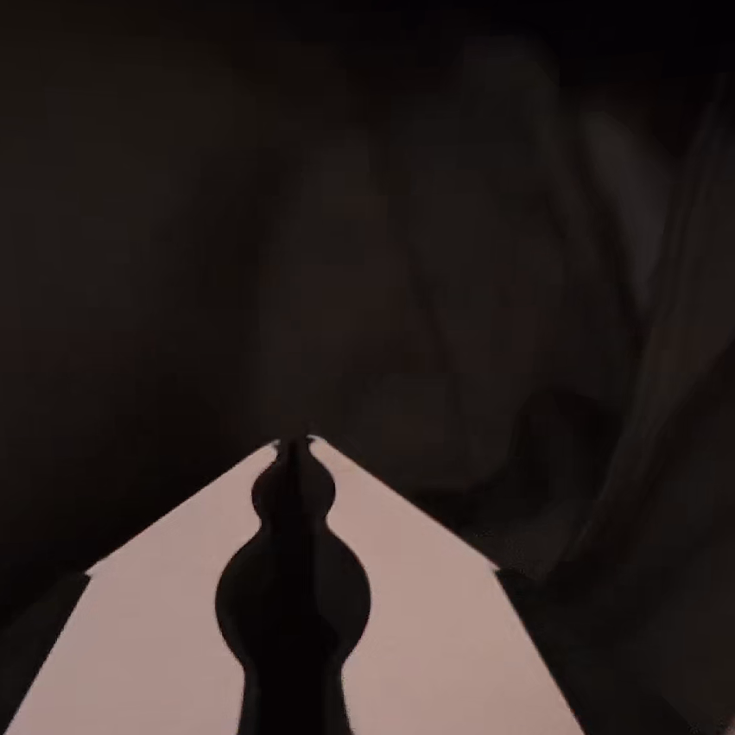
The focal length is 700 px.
**Question:** Find how much deeper the spot at [278, 334] is than the spot at [241, 662] in this image. Answer in cm. Format: JSON
**Answer:** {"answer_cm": 8.9}

**Question:** Find how much deeper the spot at [288, 16] is than the spot at [107, 584] in this image. Answer in cm. Format: JSON
**Answer:** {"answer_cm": 9.0}

**Question:** I'd like the distance from the camera to the spot at [293, 25]. Answer in cm. Format: JSON
**Answer:** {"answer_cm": 17.7}

**Question:** which is deeper the spot at [177, 229] or the spot at [402, 597]
Format: JSON
**Answer:** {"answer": "spot at [177, 229]"}

